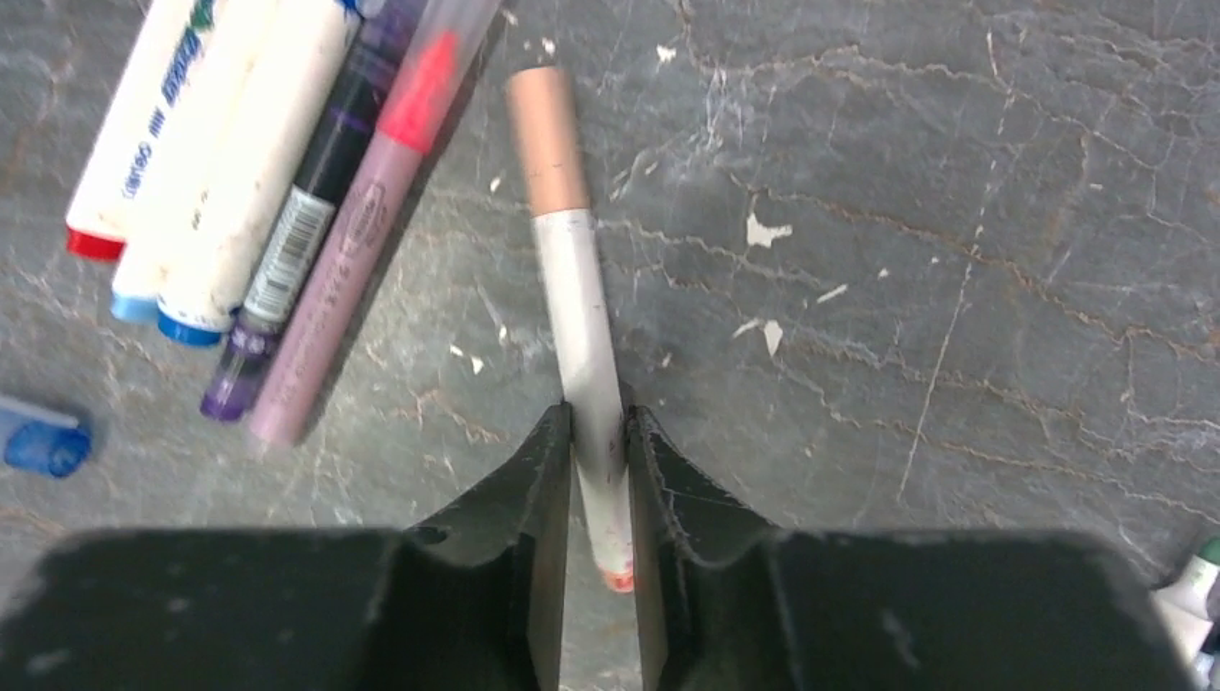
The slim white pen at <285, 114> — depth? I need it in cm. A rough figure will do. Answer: It's roughly 13 centimetres from the lens.
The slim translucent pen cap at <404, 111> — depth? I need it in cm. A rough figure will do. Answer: It's roughly 13 centimetres from the lens.
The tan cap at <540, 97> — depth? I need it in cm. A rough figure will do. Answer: It's roughly 13 centimetres from the lens.
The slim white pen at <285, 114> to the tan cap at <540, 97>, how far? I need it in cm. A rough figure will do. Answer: approx 5 centimetres
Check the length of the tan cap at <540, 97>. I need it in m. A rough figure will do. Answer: It measures roughly 0.03 metres.
